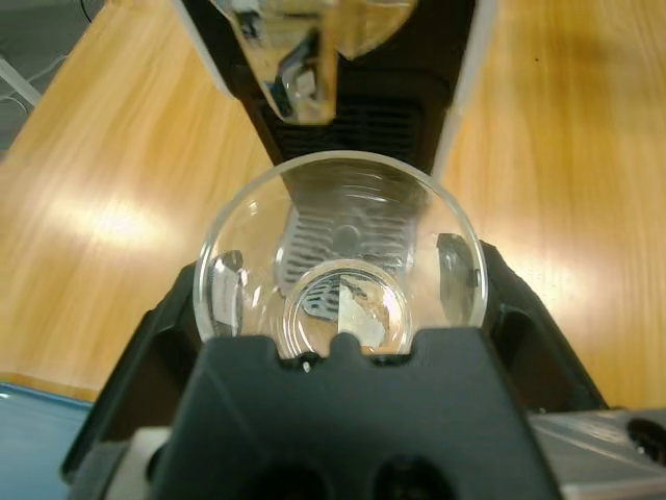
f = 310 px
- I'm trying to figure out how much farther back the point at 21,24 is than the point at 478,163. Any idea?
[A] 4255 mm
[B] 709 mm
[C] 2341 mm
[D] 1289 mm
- D
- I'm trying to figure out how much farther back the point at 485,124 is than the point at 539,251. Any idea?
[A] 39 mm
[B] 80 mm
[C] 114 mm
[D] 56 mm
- A
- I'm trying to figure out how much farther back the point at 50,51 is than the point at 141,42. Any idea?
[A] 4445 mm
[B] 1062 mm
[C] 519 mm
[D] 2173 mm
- B
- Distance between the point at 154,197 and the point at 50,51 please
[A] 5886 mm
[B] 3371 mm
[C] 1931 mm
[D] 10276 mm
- C
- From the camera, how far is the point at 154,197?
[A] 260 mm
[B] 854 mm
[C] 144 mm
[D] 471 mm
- A
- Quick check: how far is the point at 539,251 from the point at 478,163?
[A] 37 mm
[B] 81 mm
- B
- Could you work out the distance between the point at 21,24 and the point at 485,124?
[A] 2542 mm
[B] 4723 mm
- A
